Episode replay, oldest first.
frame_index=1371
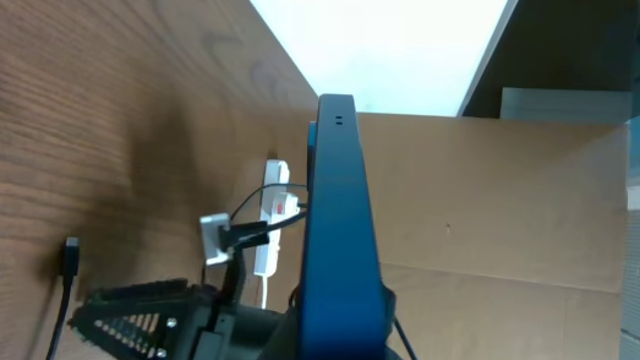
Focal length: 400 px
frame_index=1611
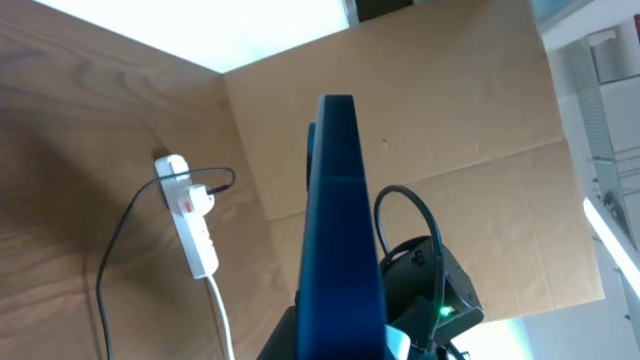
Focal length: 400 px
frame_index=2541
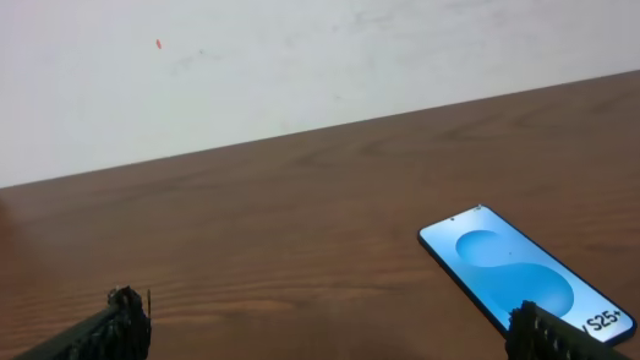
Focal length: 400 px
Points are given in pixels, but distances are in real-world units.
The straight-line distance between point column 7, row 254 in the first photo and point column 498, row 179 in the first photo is 99 cm.
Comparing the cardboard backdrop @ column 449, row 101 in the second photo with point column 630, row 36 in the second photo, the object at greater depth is point column 630, row 36 in the second photo.
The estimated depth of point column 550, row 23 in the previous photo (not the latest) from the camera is 245 cm.
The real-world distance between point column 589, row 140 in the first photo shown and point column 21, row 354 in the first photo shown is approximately 112 cm.
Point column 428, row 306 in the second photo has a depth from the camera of 26 cm.
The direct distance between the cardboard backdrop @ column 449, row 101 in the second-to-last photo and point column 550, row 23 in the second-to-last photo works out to 205 cm.
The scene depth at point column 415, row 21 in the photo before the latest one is 93 cm.
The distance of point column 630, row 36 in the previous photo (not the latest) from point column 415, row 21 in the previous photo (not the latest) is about 257 cm.
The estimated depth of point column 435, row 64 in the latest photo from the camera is 58 cm.
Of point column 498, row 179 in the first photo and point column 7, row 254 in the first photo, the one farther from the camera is point column 498, row 179 in the first photo.
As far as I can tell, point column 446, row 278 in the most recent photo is 31 cm from the camera.
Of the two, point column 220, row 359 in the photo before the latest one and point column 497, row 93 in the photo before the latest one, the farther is point column 497, row 93 in the photo before the latest one.
